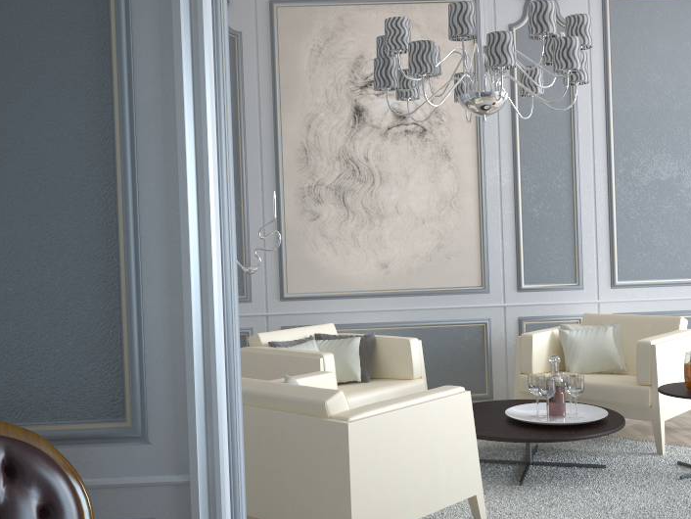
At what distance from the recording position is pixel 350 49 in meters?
5.31

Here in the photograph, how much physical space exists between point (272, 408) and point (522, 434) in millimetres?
1304

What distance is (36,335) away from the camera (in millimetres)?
1685

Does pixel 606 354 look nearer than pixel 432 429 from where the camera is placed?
No

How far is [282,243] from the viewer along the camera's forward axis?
17.4 ft

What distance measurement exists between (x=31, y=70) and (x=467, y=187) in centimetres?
393

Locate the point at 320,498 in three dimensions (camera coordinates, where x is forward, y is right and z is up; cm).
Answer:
(279, -8, -77)

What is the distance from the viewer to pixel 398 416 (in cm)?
289

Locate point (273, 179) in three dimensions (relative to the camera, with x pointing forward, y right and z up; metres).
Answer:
(5.32, -0.44, 0.49)

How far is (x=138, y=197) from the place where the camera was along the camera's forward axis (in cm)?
168

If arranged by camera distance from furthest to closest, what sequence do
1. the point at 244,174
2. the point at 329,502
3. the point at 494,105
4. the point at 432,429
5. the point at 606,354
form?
the point at 244,174, the point at 606,354, the point at 494,105, the point at 432,429, the point at 329,502

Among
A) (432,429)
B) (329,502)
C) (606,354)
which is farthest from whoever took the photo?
(606,354)

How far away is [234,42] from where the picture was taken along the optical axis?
5.29 meters

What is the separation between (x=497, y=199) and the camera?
536 cm

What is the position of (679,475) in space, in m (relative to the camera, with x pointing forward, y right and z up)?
(3.85, 1.48, -0.96)

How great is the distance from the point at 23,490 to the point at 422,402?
1.70 meters

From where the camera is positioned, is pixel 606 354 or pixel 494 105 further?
pixel 606 354

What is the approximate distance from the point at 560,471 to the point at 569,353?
36.9 inches

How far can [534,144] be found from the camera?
536 centimetres

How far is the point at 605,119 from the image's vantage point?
5368 millimetres

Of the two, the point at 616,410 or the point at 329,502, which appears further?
the point at 616,410

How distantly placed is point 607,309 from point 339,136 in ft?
6.51

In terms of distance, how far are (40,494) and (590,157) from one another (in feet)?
14.7
